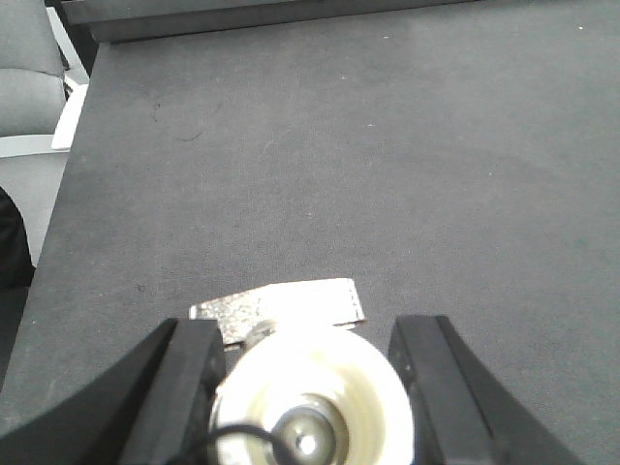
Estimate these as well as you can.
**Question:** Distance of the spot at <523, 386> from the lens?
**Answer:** The camera is 43.9 centimeters from the spot at <523, 386>.

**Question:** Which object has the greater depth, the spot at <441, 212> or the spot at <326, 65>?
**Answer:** The spot at <326, 65>, I'd say.

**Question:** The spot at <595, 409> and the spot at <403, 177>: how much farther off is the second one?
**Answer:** The spot at <403, 177> is 19.2 centimeters farther back.

